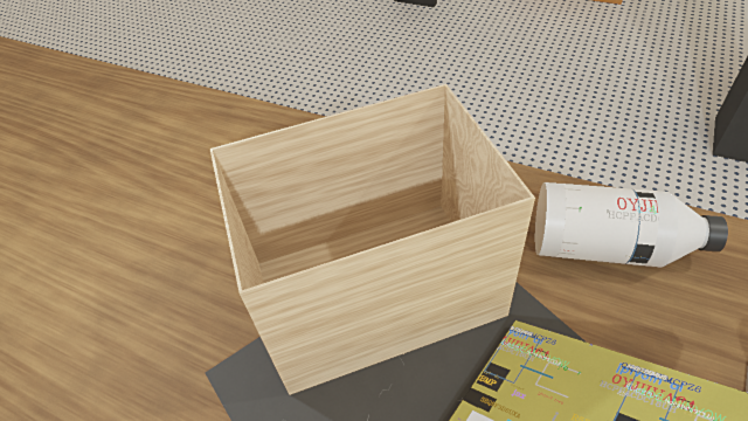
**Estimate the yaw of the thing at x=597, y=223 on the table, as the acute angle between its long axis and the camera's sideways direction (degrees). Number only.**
10

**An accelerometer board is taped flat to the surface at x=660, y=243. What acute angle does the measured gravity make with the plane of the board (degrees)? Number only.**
27

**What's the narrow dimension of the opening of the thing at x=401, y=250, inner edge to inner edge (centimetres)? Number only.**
13.0

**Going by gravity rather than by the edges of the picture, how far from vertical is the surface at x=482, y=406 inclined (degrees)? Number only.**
67

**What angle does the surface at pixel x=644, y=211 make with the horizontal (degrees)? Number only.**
16

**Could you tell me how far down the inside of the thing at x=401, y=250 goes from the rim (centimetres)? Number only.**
14.2

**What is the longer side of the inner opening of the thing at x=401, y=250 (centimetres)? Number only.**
18.4

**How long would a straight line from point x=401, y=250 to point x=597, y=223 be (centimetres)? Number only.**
19.4

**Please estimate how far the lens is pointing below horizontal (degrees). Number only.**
48

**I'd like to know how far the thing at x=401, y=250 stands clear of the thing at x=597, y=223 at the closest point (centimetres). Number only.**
4.5

